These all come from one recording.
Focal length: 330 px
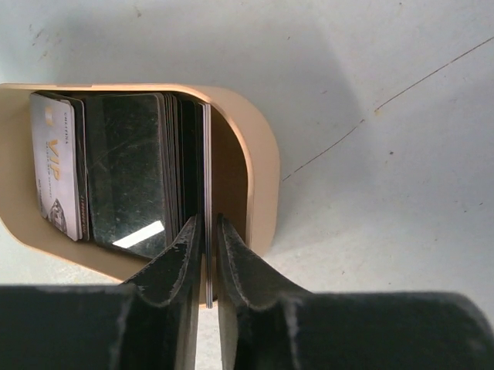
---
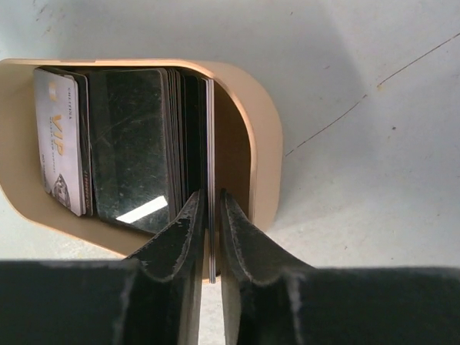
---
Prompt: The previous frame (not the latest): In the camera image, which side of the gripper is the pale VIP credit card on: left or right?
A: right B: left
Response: B

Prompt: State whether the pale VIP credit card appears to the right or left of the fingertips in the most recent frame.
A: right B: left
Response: B

